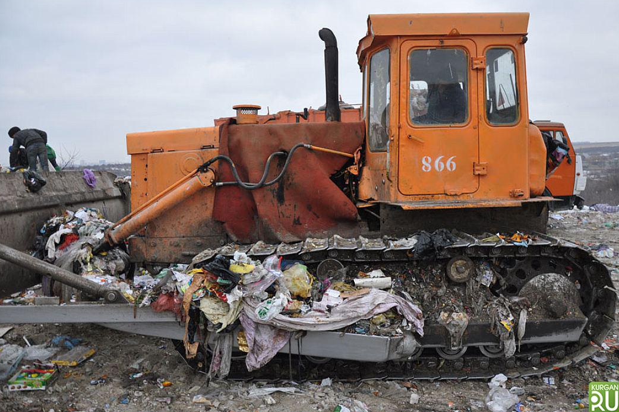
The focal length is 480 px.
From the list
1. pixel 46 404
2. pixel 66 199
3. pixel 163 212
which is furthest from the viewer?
pixel 66 199

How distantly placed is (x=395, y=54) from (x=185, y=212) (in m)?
2.26

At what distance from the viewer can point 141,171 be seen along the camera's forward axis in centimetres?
465

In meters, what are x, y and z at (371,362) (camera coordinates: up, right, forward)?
(-1.29, 0.51, 3.95)

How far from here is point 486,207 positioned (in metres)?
3.91

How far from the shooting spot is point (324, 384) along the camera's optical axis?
3841 mm

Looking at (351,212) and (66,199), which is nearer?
(351,212)

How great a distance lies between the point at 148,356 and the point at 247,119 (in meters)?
2.36

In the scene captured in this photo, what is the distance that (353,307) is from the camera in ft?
12.0

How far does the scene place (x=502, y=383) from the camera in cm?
384

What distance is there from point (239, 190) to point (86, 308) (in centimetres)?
153

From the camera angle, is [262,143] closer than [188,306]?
No

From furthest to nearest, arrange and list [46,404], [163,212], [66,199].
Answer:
1. [66,199]
2. [163,212]
3. [46,404]

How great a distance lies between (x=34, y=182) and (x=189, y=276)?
8.19 feet

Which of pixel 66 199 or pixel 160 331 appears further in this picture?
pixel 66 199

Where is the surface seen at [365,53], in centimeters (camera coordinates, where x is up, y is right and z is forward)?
(133, 49, 418)

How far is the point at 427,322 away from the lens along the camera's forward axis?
12.4ft

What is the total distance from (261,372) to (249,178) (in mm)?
1637

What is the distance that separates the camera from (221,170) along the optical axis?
4246 mm

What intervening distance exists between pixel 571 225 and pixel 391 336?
10.9 meters

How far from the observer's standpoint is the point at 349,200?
4.15m

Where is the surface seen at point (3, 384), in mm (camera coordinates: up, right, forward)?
(-1418, -2433, 3800)

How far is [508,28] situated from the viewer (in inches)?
147
